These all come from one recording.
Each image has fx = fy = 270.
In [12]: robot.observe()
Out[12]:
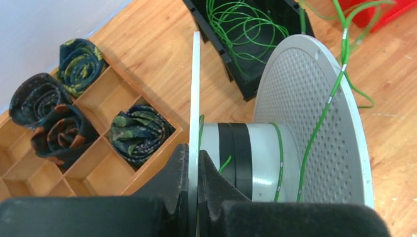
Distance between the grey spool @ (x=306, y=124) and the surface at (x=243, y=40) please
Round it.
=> Looks like 32 centimetres.
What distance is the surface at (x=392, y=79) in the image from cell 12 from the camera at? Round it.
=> Roughly 38 centimetres from the viewpoint.
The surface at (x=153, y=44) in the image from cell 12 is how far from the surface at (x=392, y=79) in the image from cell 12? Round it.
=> About 38 centimetres apart.
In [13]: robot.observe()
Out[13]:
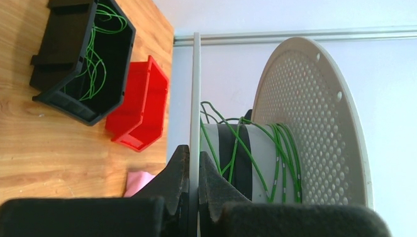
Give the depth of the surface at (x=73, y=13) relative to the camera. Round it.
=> Its depth is about 36 centimetres.
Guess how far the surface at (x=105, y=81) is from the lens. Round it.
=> 44 centimetres or so.
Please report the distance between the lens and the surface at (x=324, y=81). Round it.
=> It's roughly 14 centimetres from the lens.
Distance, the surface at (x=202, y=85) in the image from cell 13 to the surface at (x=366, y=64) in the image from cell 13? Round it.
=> Roughly 54 centimetres.
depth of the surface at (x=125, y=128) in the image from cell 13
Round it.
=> Its depth is about 51 centimetres.
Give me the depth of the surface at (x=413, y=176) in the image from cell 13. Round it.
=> It's 84 centimetres away.
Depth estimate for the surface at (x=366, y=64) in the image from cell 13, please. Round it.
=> I'd say 89 centimetres.
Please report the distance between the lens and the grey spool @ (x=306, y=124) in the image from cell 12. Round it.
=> The depth is 15 centimetres.
